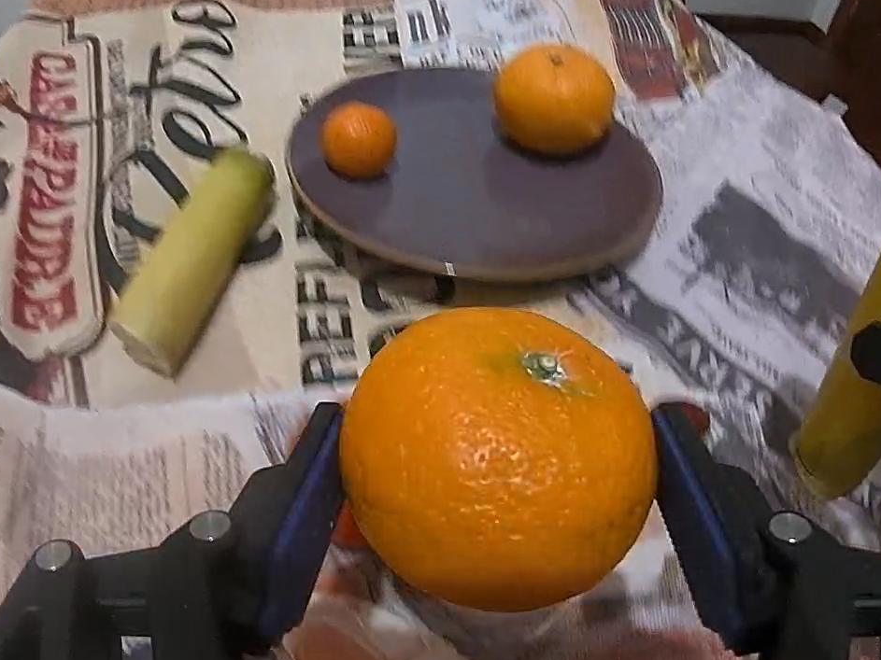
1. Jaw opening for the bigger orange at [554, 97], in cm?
Looks like 6.6 centimetres.
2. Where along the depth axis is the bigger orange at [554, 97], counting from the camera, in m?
The camera is 0.293 metres from the bigger orange at [554, 97].
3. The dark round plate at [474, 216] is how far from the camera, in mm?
It's roughly 276 millimetres from the lens.
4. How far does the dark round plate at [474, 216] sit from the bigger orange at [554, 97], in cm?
I'd say 7.8 centimetres.
